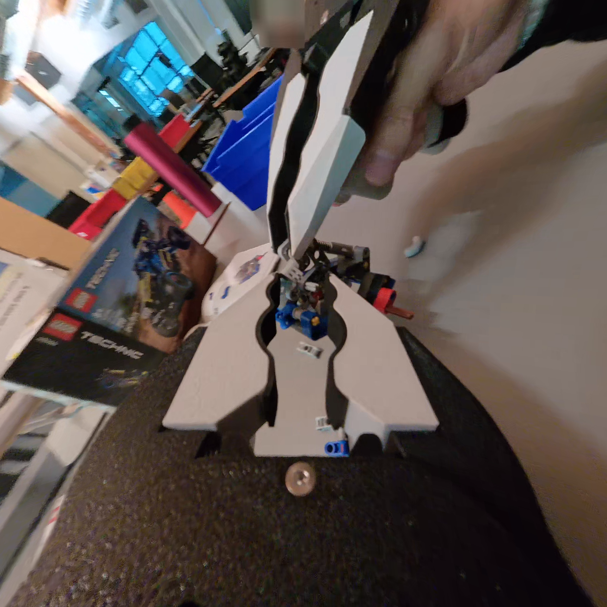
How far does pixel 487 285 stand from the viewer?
0.560ft

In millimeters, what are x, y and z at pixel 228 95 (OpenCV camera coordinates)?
(-781, -2177, 2659)

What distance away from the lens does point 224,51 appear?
266.4 centimetres

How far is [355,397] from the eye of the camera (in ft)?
0.23

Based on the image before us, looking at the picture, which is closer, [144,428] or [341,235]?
[144,428]

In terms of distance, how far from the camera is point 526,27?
133 millimetres

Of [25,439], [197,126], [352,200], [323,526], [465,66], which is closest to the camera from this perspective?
[323,526]

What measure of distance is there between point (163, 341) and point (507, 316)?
33.6cm

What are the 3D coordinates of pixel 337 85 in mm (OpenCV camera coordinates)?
(15, -95, 111)

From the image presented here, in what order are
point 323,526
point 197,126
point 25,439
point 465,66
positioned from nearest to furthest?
point 323,526, point 465,66, point 25,439, point 197,126

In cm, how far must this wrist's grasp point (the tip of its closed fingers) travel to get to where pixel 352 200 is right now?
20.3

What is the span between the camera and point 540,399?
0.13 metres

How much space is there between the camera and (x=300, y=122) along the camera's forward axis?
0.462ft

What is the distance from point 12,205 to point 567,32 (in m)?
0.57

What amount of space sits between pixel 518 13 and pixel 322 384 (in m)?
0.24

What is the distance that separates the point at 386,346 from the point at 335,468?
0.150 ft

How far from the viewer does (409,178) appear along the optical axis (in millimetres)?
275

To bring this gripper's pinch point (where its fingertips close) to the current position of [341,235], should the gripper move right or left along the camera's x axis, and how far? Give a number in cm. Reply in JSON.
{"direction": "right", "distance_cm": 4.3}

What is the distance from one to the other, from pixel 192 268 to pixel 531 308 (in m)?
0.38

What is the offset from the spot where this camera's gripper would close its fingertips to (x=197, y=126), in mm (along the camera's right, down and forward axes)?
(-782, -1296, 1731)

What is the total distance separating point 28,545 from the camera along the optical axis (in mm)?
306

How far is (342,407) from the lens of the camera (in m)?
0.07

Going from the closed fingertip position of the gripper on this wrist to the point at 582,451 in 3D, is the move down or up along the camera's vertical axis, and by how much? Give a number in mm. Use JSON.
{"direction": "down", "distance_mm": 79}

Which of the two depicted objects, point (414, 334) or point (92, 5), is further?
point (92, 5)

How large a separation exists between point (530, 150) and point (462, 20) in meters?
0.15

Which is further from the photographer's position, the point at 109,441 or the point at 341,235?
the point at 341,235

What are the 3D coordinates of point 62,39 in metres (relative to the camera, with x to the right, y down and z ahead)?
(-4.364, -4.775, 4.604)
